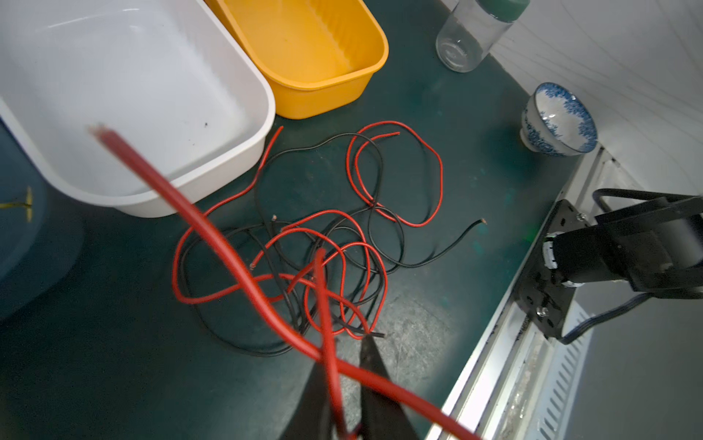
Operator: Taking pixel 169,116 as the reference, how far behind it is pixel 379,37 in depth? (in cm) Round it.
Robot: 4
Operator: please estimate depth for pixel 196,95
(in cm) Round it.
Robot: 27
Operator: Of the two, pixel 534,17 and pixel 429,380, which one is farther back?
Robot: pixel 534,17
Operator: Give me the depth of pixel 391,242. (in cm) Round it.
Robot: 28
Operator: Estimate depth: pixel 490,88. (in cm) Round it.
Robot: 44
